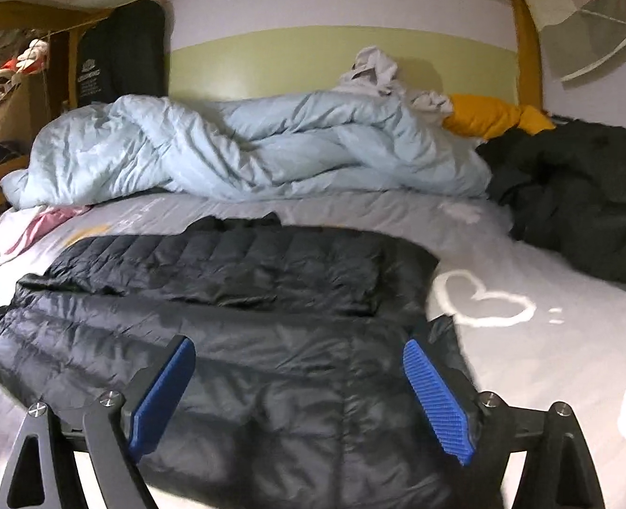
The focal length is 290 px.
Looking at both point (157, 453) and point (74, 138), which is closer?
point (157, 453)

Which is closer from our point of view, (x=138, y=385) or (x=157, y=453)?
(x=138, y=385)

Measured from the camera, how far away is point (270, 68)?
2.969 ft

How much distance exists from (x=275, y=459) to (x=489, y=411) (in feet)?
0.39

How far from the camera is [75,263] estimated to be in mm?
328

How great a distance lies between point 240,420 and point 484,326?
0.25 meters

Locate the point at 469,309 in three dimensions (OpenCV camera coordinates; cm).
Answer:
(17.6, 6.1, 28.9)

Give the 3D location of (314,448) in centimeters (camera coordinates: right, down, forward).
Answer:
(0.2, 10.9, 13.7)

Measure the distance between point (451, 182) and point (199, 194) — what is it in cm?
64.7

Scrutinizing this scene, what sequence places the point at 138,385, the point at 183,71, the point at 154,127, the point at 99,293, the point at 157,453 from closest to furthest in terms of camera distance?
the point at 138,385 → the point at 157,453 → the point at 99,293 → the point at 154,127 → the point at 183,71

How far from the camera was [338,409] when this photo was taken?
0.16 m

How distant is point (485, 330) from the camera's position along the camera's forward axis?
0.840 ft

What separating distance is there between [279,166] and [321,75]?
20.01 inches

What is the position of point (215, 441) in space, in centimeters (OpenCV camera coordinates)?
(-5.4, 10.6, 13.3)

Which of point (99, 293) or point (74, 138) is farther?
point (74, 138)

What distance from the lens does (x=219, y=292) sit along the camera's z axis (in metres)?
0.27

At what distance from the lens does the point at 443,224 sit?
1.723ft

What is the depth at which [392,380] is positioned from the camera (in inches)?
6.85

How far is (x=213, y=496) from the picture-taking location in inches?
4.22

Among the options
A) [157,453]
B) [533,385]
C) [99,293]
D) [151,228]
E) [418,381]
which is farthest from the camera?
[151,228]

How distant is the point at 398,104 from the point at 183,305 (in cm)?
65.9

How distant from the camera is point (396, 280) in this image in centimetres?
28.4
